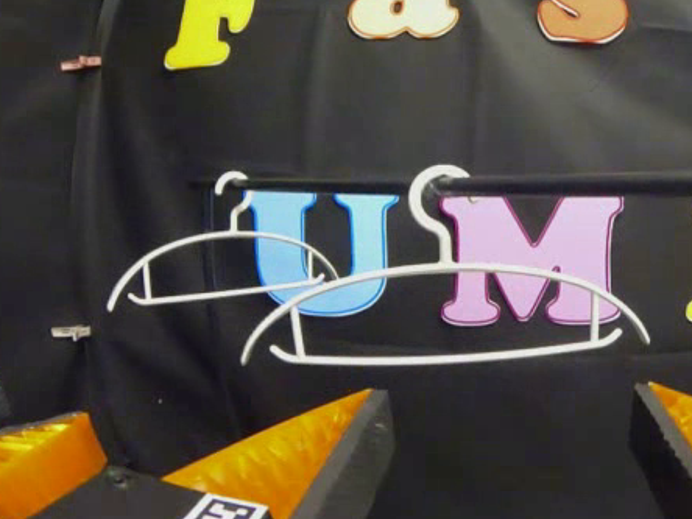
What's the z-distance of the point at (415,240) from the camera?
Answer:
Roughly 0.94 m.
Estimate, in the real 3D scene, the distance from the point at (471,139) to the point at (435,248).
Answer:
Roughly 0.25 m.
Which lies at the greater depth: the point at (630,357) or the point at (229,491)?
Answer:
The point at (630,357).
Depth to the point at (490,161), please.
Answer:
Roughly 0.90 m.
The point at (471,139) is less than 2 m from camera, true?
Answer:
Yes.
